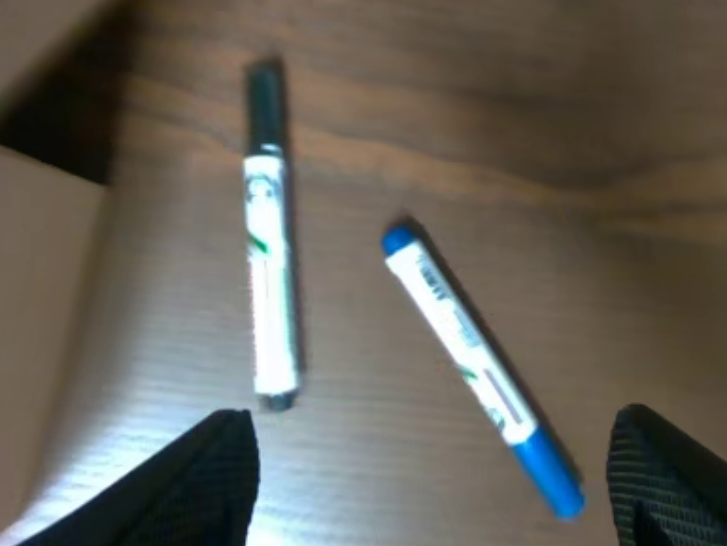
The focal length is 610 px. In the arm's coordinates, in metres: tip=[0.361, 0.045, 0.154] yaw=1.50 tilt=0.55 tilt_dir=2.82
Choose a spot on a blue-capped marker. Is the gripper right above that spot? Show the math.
Blue-capped marker: pixel (406, 255)
Going straight down, the gripper lands at: (372, 351)
Error right in the image ≈ 0.013 m
Error up in the image ≈ 0.040 m
Image right, in the arm's axes = (cos(yaw), sin(yaw)) = (cos(1.50), sin(1.50)) = (0.071, 0.997)
Image up, in the arm's axes = (-sin(yaw), cos(yaw)) = (-0.997, 0.071)
Move = error right * image right + error up * image up = 0.013 * (0.071, 0.997) + 0.040 * (-0.997, 0.071) = (-0.039, 0.016) m
New position = tip + move = (0.361, 0.045) + (-0.039, 0.016) = (0.322, 0.061) m
Distance to move = sqrt((-0.039)^2 + 0.016^2) = 0.042 m
Lined up (within 0.02 m)? 0.042 >= 0.02, so no
